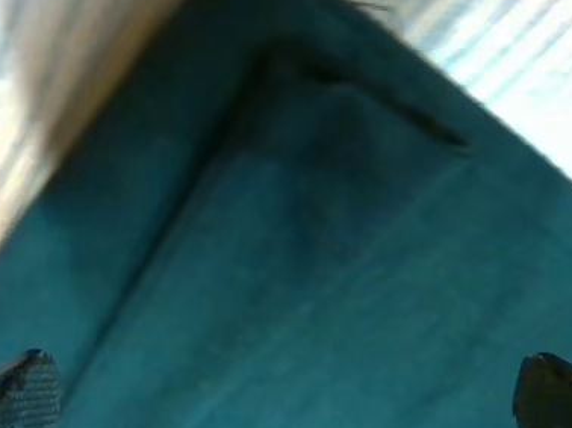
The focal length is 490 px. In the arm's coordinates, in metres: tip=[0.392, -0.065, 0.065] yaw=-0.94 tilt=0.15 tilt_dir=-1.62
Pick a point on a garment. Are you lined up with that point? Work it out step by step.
Garment: pixel (301, 251)
Where the gripper would land: (261, 197)
Error right in the picture: about 0.013 m
Error up in the picture: about -0.022 m
Picture right, in the arm's axes = (cos(yaw), sin(yaw)) = (cos(-0.94), sin(-0.94)) = (0.590, -0.808)
Picture up, in the arm's axes = (-sin(yaw), cos(yaw)) = (0.808, 0.590)
Move = error right * picture right + error up * picture up = 0.013 * (0.590, -0.808) + (-0.022) * (0.808, 0.590) = (-0.010, -0.023) m
Goal = tip + move = (0.392, -0.065) + (-0.010, -0.023) = (0.382, -0.088) m
Distance to move = sqrt((-0.010)^2 + (-0.023)^2) = 0.025 m
Lined up (within 0.02 m)? 0.025 >= 0.02, so no
